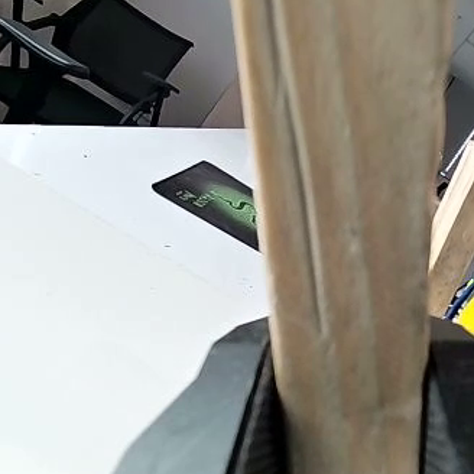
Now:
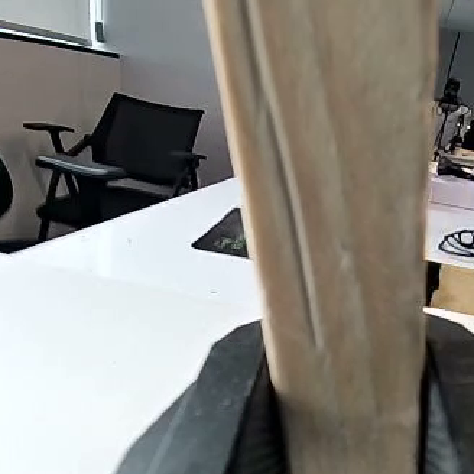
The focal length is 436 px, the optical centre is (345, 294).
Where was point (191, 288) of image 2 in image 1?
[144, 235]
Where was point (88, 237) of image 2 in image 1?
[40, 134]
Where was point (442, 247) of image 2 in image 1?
hidden
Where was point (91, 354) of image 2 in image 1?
[23, 275]
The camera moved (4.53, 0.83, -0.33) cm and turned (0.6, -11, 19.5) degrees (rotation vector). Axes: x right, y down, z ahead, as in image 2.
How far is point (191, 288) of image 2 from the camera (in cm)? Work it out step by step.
In image 1: (144, 235)
Lens distortion: small
Without the rotation = (144, 235) rotated by (-0.6, 11, -19.5) degrees = (230, 296)
Parallax in x = 230 - 191 = 39 px
Pixels from centre = 230 - 345 = -115 px
Depth = (focal length * move right - pixels from centre * move ahead) / parallax = (436 * 4.53 - (-115) * (-0.33)) / 39 = (1975.08 - 37.95) / 39 = 1937.13 / 39 = 49.7 cm
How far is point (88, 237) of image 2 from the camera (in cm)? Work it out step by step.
In image 1: (40, 134)
Lens distortion: small
Without the rotation = (40, 134) rotated by (-0.6, 11, -19.5) degrees = (121, 242)
Parallax in x = 121 - 88 = 33 px
Pixels from centre = 121 - 345 = -224 px
Depth = (focal length * move right - pixels from centre * move ahead) / parallax = (436 * 4.53 - (-224) * (-0.33)) / 33 = (1975.08 - 73.92) / 33 = 1901.16 / 33 = 57.6 cm
